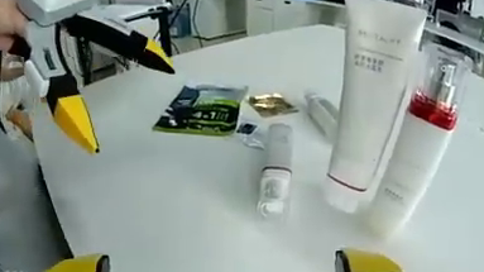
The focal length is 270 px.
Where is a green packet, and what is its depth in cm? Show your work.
Position in the image: (202, 109)
Opposite edges: (167, 107), (239, 111)
Apparent size = √((239 - 167)² + (111 - 107)²) = 72 px
Actual size ≈ 11.5 cm
Depth = focal length × actual size / apparent size = 270 × 11.5 / 72 = 43.1 cm
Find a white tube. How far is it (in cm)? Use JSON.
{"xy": [384, 29], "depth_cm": 15.0}
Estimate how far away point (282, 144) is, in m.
0.280
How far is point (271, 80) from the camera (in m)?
0.511
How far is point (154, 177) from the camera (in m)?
0.289
